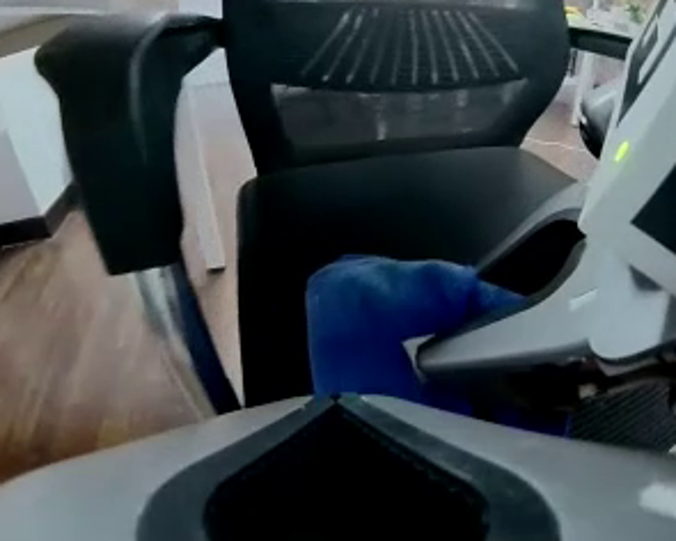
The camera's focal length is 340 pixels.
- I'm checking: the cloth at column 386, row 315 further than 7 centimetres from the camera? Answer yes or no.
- yes
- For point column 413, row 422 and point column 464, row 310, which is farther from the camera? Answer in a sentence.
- Of the pair point column 413, row 422 and point column 464, row 310, the one farther out is point column 464, row 310.
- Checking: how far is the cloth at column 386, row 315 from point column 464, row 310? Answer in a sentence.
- The Euclidean distance from the cloth at column 386, row 315 to point column 464, row 310 measures 3.5 centimetres.
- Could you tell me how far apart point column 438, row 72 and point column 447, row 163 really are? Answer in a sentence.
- Between point column 438, row 72 and point column 447, row 163, the distance is 13.4 centimetres.
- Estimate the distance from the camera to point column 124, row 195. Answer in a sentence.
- Point column 124, row 195 appears at a camera distance of 9.0 centimetres.
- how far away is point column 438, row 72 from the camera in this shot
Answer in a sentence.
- Measured from the camera, point column 438, row 72 is 42.1 centimetres away.
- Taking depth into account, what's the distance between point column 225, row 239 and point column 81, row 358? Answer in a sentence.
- Going straight from point column 225, row 239 to point column 81, row 358 covers 58.0 centimetres.
